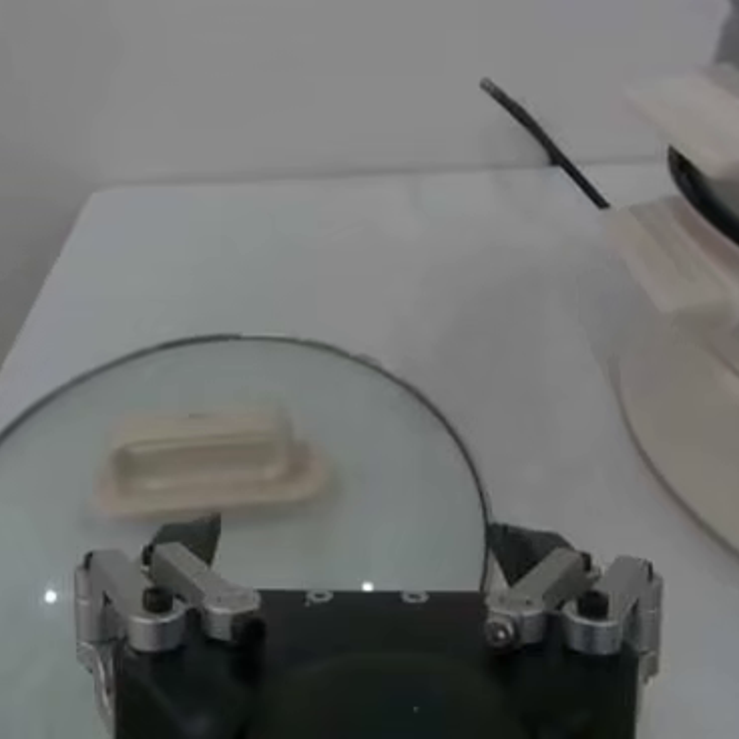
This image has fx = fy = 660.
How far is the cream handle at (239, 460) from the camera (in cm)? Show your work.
Real size ≈ 10.6 cm
Endpoints: (98, 476), (317, 452)
Size in the image = √((317 - 98)² + (476 - 452)²) = 220 px
Depth = focal length · real size / size in the image = 660 · 10.6 / 220 = 31.8 cm
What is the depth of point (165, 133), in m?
0.604
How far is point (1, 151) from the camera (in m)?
0.601
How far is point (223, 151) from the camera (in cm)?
61.8
